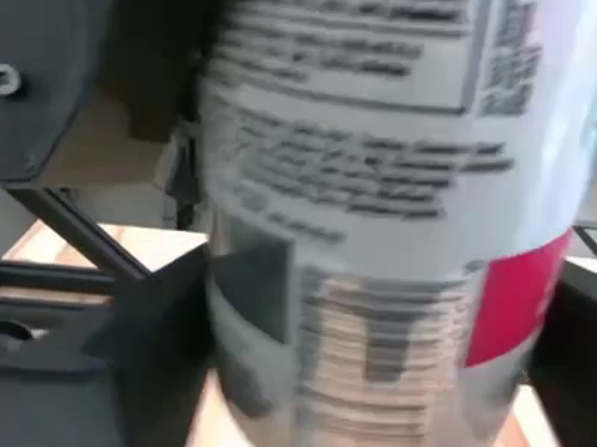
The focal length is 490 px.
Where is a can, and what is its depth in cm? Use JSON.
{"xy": [410, 84], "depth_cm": 5.1}
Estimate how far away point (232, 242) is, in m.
0.067
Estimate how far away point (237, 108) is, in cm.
6.0
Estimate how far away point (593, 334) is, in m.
0.072
